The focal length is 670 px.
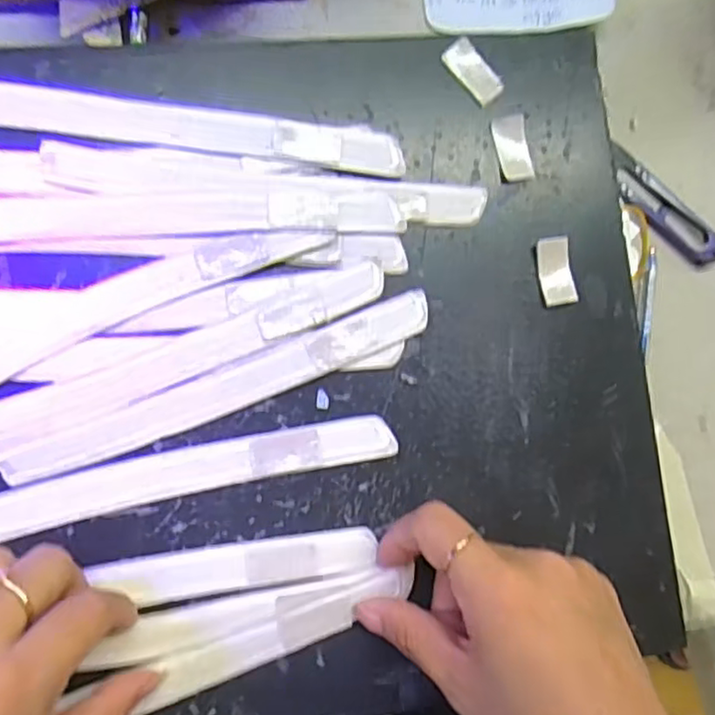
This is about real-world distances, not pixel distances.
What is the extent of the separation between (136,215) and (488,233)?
15.9 cm

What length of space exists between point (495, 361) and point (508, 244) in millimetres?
56

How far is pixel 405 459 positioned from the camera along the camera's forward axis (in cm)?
30.4

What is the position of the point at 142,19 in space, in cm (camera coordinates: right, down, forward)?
(-10.3, -16.2, 32.2)

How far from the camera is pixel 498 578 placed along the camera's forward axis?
9.48 inches

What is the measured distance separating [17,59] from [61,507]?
0.629ft

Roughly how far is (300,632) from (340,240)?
0.172 metres

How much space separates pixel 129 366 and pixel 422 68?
191mm

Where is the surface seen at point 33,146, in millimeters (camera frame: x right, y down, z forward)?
(-137, -89, 283)

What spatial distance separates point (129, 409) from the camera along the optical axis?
28.5cm

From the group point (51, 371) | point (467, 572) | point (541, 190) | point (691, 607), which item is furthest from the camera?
point (691, 607)

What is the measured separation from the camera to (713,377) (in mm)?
379

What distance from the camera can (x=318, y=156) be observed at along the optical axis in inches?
11.77

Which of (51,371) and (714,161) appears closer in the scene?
(51,371)

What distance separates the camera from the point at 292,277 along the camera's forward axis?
0.972 ft

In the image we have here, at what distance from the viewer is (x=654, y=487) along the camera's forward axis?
1.056 ft

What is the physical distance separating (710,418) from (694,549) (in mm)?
74

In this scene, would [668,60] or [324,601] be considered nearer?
[324,601]

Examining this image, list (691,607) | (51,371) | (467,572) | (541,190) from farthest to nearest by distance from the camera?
(691,607), (541,190), (51,371), (467,572)

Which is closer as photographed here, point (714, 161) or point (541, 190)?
point (541, 190)

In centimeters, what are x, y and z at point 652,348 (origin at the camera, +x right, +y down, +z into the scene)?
(16.3, -0.5, 37.0)

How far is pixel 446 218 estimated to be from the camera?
309 mm

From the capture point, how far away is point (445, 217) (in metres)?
0.309
